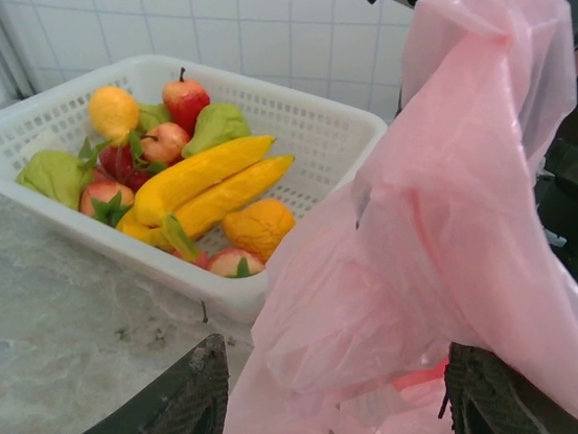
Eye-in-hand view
Input: Would shifting the gripper to the right, as the camera sees it, shrink its sideways misalignment with the fake fruits at (199,186)?
Output: no
Input: For the fake fruits at (199,186) to be deleted by the crop, which half of the frame should be trimmed off, left or right?
Output: left
